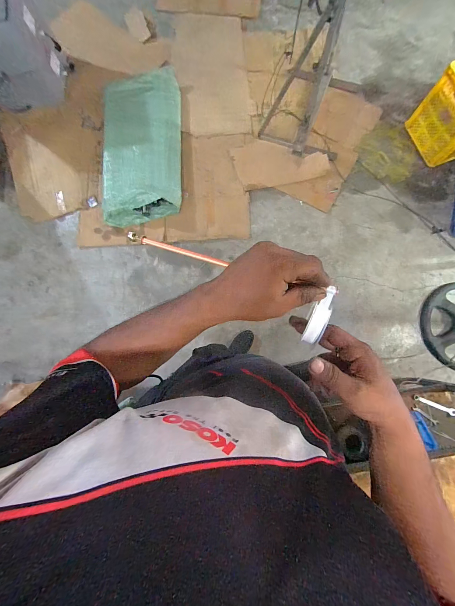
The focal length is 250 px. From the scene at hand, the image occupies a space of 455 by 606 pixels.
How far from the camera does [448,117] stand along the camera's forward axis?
1.246 metres

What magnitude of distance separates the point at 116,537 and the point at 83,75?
2.281m

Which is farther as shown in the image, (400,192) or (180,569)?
(400,192)

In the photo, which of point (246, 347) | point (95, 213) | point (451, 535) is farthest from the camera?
point (95, 213)

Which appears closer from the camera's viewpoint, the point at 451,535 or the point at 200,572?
the point at 200,572

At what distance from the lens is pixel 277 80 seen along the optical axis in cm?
140.8

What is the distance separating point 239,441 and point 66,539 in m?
0.140

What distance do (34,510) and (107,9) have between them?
258.9cm

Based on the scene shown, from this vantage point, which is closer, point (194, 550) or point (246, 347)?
point (194, 550)

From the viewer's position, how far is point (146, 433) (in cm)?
18.8

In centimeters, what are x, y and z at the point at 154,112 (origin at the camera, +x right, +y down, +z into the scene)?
(-42.2, -110.3, 143.7)

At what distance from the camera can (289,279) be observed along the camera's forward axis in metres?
0.240

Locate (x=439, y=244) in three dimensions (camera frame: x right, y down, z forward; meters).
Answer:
(1.174, -0.323, 1.375)

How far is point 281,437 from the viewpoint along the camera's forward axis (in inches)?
9.54

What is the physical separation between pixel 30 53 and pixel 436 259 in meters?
2.516

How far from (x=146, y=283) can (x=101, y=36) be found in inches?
65.40

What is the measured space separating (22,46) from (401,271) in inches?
93.64

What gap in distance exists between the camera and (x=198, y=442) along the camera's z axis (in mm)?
189

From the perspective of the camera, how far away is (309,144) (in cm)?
153.7

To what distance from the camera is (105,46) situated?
160.2cm

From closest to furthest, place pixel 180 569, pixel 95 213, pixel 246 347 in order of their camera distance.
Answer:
pixel 180 569 → pixel 246 347 → pixel 95 213

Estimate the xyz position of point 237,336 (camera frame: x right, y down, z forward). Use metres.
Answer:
(0.053, 0.184, 1.344)

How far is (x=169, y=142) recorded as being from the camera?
1.461 m
